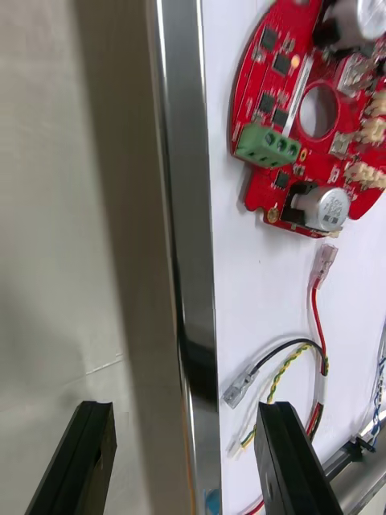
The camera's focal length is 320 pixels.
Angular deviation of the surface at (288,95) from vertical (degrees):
81°
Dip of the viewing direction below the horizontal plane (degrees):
52°
